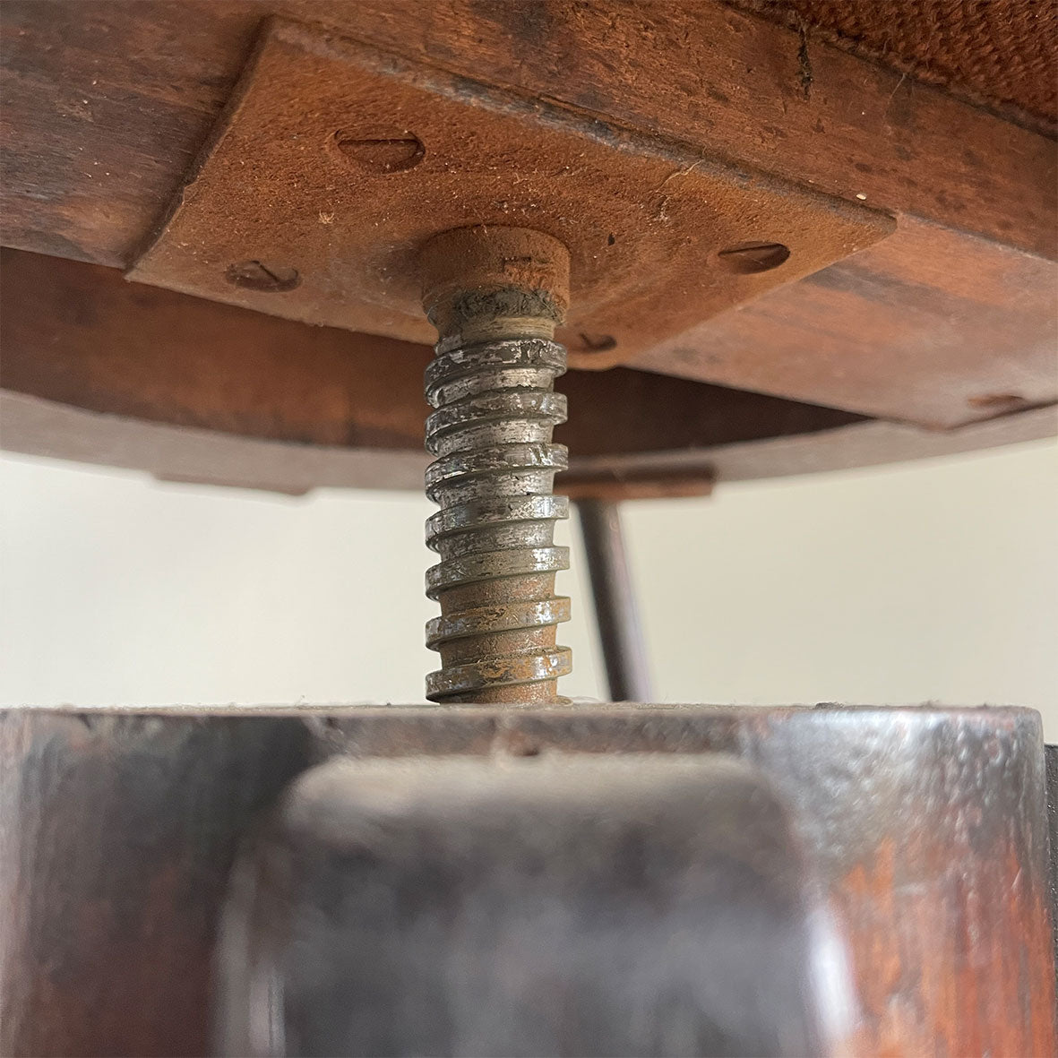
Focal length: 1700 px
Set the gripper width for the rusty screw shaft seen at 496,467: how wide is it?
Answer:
The real-world width of the rusty screw shaft seen at 496,467 is close to 1.9 centimeters.
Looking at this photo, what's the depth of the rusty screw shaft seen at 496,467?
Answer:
From the viewpoint of this photo, the rusty screw shaft seen at 496,467 is 24.6 centimeters away.
